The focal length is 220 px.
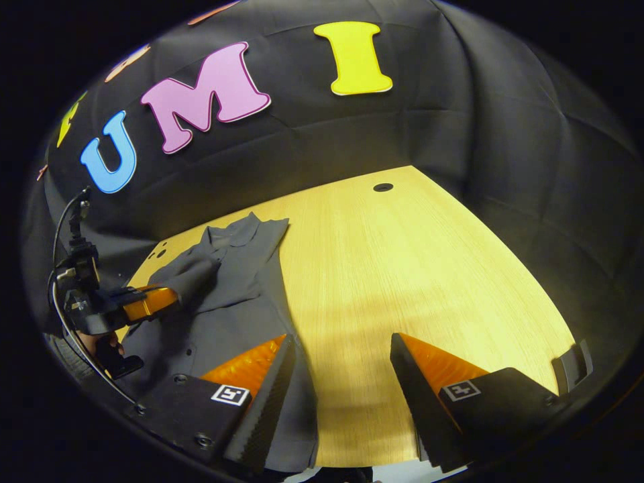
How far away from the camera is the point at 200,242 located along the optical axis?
58.9 cm

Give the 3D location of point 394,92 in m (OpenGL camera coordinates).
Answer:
(0.185, 0.462, -0.424)

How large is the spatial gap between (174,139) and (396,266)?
2.279 ft

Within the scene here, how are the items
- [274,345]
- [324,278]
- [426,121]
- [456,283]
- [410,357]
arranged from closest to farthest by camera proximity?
[410,357] → [274,345] → [456,283] → [324,278] → [426,121]

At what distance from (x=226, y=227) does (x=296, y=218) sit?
0.781ft

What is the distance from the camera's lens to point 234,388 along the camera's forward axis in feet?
0.218

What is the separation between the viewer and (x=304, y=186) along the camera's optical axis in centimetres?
67.4

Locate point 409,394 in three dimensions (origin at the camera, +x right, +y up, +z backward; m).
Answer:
(0.046, -0.094, -0.081)

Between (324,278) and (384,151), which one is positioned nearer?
(324,278)

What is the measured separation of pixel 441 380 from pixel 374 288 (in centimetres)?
21.7

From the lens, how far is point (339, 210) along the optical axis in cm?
50.9

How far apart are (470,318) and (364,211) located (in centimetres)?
33.9

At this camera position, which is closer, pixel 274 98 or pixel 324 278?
pixel 324 278

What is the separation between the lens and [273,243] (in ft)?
1.476

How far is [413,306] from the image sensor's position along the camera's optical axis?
0.238 meters

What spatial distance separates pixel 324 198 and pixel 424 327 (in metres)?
0.476

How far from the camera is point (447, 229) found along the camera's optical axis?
333 millimetres

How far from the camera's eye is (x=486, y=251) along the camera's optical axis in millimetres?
260

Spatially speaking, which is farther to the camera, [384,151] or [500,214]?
[384,151]

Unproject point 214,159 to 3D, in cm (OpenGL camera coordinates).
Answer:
(-32.7, 28.1, -54.5)

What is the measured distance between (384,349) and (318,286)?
152mm

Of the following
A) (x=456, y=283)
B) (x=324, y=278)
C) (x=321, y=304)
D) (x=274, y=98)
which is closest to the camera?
(x=456, y=283)

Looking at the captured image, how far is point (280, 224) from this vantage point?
0.501m
